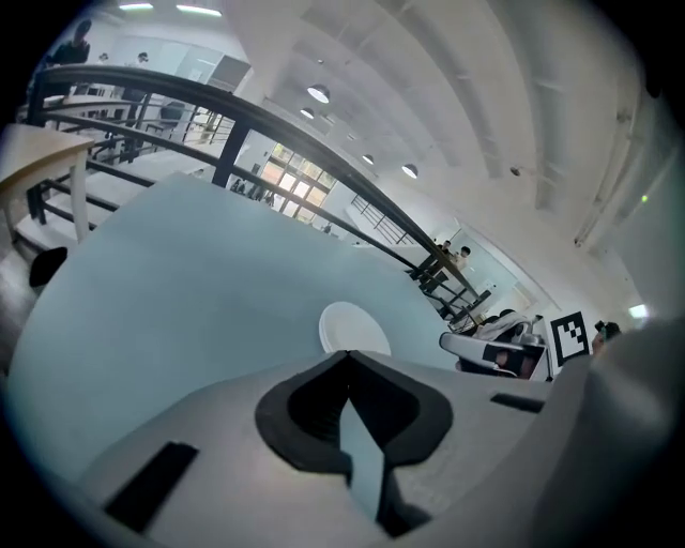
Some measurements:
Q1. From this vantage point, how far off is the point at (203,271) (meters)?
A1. about 0.20 m

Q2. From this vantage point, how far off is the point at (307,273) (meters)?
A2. about 0.36 m

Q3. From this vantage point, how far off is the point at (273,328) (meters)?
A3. about 0.21 m

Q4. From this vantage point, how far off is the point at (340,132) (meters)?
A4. about 4.87 m

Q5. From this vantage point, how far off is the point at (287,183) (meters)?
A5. about 6.55 m

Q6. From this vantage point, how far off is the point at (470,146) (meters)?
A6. about 2.74 m

